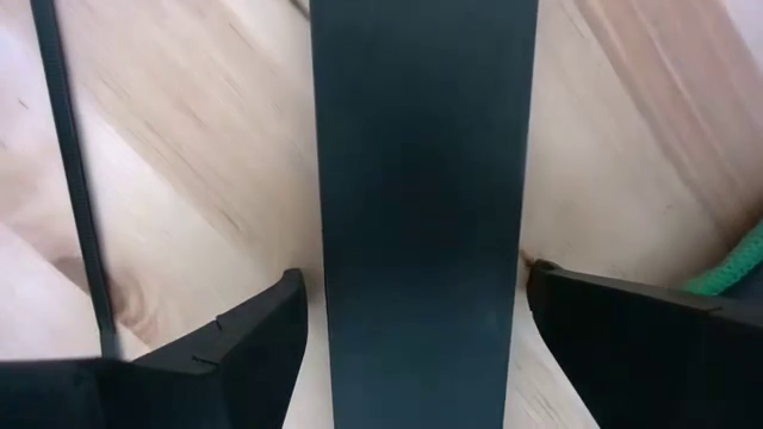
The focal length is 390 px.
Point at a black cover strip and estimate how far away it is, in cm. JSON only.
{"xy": [422, 63], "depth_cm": 8.3}
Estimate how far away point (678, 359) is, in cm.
5.8
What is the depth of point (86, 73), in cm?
9.1
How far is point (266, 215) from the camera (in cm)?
10.0
